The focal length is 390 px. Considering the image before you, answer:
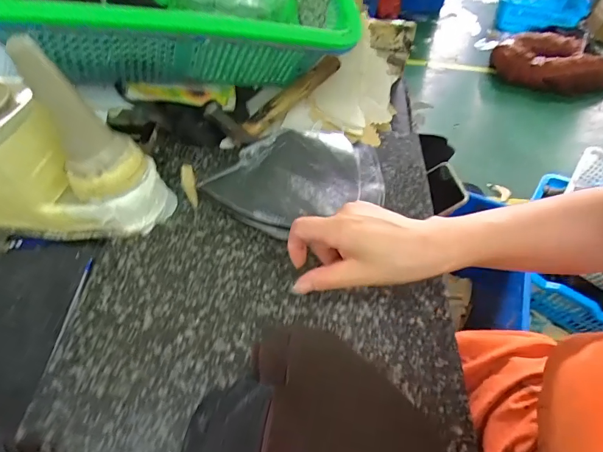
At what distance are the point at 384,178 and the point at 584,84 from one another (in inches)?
89.00

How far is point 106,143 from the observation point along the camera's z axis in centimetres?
36.5

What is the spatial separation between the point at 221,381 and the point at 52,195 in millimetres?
239

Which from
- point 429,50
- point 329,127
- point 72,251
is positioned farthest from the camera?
point 429,50

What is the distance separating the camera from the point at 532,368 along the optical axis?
15.26 inches

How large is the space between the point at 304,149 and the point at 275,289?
0.560ft

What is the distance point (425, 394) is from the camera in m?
0.319

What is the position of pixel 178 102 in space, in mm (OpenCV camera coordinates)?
(-160, -161, 500)

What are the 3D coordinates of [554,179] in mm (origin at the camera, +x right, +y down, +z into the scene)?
(900, -166, 1372)

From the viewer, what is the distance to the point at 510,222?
33.2 cm

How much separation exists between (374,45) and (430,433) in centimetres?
57.0

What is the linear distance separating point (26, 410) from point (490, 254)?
39.1cm

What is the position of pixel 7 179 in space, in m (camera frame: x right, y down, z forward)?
(-0.264, -0.042, 0.346)

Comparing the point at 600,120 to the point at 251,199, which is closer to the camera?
the point at 251,199

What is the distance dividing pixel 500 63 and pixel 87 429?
2366mm

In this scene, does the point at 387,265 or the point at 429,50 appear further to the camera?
the point at 429,50

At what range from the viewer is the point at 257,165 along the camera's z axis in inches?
16.98

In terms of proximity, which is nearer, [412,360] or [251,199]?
[412,360]

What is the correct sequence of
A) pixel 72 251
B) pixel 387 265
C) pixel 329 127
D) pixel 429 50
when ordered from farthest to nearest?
pixel 429 50, pixel 329 127, pixel 72 251, pixel 387 265

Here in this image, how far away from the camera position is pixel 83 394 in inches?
11.97

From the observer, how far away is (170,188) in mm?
445

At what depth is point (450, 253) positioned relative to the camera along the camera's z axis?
309 mm

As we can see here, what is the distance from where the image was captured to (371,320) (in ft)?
1.176
